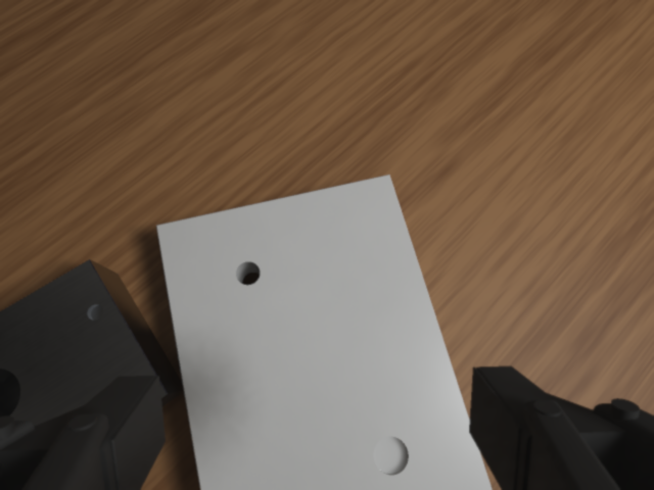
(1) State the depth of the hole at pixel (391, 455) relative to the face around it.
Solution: 3 mm
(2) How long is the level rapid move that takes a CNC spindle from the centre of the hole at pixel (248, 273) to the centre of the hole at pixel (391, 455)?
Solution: 124 mm
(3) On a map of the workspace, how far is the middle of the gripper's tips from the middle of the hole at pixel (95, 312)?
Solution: 117 mm
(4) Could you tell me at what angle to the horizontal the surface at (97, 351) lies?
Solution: 0 degrees
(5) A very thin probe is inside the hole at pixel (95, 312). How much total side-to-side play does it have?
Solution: 8 mm
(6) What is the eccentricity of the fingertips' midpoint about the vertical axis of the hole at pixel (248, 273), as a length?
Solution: 70 mm
